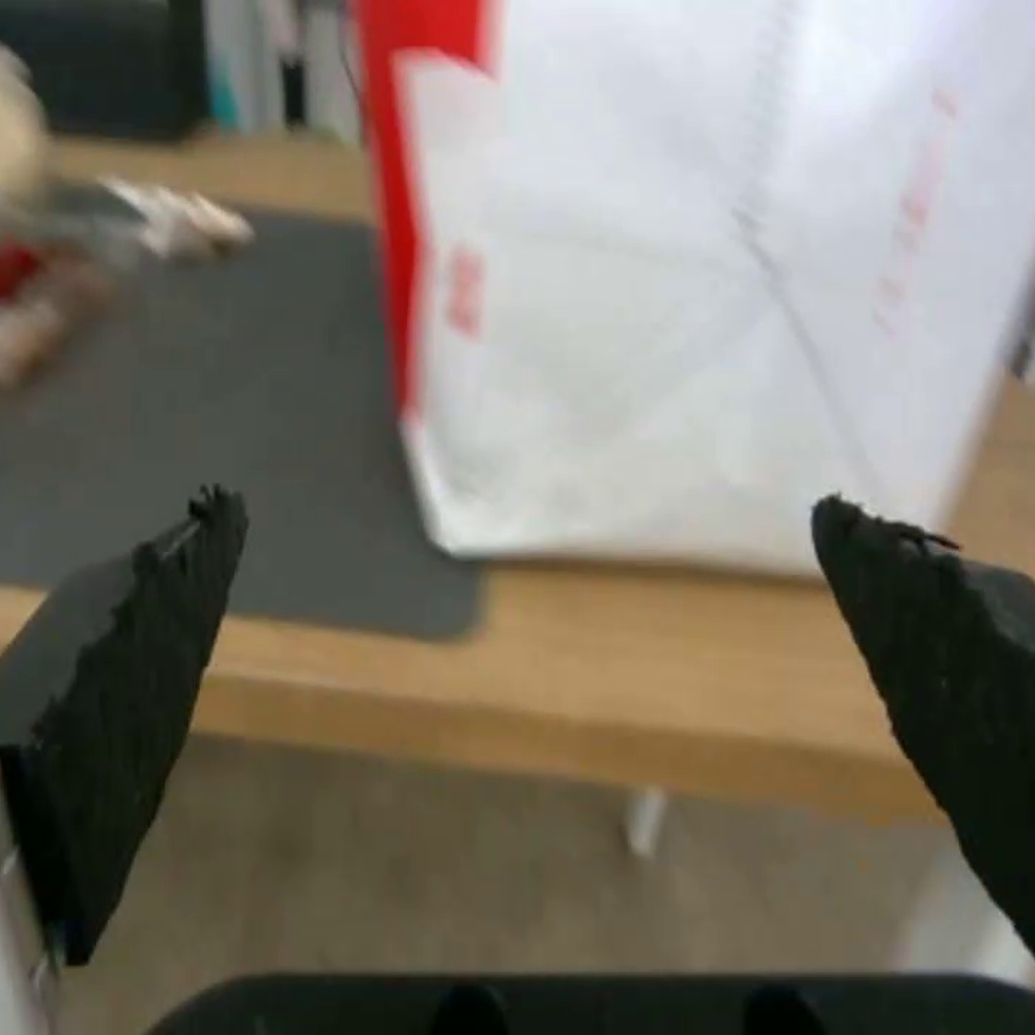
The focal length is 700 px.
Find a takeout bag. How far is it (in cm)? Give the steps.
Pixel: (720, 273)
Edge pixels: (388, 289), (1027, 289)
Apparent size = 1027 − 388 = 639 px
Physical size ≈ 23.2 cm
Distance from the camera = focal length × physical size / apparent size = 700 × 23.2 / 639 = 25.4 cm
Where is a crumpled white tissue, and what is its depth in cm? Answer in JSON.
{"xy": [178, 217], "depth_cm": 46.6}
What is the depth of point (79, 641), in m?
0.088
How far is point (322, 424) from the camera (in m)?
0.355
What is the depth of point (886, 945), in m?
1.041
